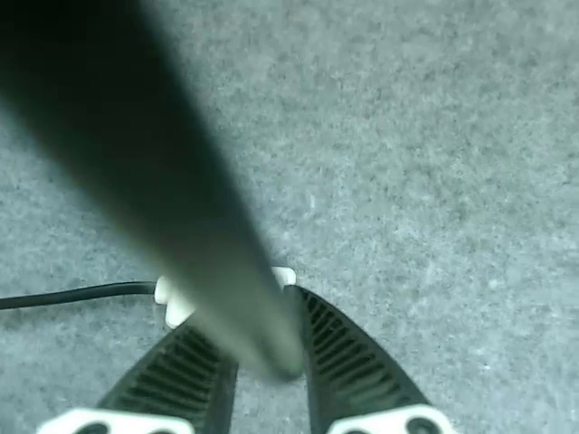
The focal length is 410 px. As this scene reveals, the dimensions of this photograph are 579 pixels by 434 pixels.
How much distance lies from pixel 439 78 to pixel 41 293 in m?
0.198

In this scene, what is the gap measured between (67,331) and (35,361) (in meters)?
0.020

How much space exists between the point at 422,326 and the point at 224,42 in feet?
0.493

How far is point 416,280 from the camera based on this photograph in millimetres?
172

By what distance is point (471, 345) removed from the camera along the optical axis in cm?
16.9

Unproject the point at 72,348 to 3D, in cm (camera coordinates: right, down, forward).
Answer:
(-10.0, 5.7, 17.9)

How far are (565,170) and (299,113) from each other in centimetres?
11.4

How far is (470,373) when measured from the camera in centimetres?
16.9

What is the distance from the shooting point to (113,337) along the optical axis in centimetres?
17.8

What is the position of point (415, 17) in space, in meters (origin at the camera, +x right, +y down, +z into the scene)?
(0.050, -0.087, 0.177)

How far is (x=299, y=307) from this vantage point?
11.7 centimetres

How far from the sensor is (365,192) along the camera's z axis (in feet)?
0.574

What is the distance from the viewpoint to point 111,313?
179mm

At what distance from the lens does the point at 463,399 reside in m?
0.169

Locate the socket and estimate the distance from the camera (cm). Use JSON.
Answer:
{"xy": [173, 303], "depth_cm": 15.5}
